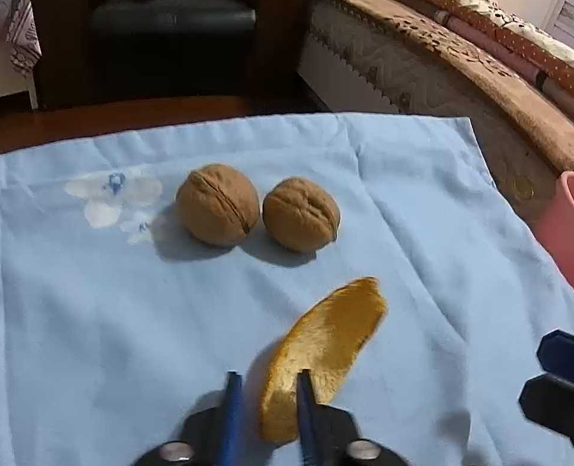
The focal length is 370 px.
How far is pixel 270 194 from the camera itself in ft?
0.555

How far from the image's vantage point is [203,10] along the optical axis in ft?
3.384

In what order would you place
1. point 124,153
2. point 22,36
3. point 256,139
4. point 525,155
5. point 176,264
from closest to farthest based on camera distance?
point 176,264 → point 124,153 → point 256,139 → point 525,155 → point 22,36

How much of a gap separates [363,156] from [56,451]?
23.4cm

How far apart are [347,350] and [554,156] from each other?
56.9cm

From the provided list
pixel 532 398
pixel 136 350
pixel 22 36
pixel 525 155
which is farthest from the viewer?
pixel 22 36

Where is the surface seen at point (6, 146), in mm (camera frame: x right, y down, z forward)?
(-895, -325, 918)

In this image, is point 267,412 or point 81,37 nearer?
point 267,412

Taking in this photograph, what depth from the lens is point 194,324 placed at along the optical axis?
14.1cm

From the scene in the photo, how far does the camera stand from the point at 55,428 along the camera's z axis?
97 millimetres

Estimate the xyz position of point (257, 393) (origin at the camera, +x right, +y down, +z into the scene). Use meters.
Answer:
(-0.011, 0.059, 0.127)

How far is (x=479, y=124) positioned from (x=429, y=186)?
50.4 cm

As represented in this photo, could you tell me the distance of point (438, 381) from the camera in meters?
0.147

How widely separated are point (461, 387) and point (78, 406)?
16.4 centimetres

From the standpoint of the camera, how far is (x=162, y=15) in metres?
0.980

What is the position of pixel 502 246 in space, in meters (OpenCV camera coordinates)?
(0.153, 0.004, 0.228)

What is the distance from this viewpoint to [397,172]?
24.3cm

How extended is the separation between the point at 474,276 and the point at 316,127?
0.138 m

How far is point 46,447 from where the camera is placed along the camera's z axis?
9.1cm

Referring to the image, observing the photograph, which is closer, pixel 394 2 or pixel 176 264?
pixel 176 264

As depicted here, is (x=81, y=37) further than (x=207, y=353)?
Yes

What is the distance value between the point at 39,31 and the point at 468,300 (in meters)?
1.290

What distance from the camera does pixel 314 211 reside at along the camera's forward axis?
16.5cm
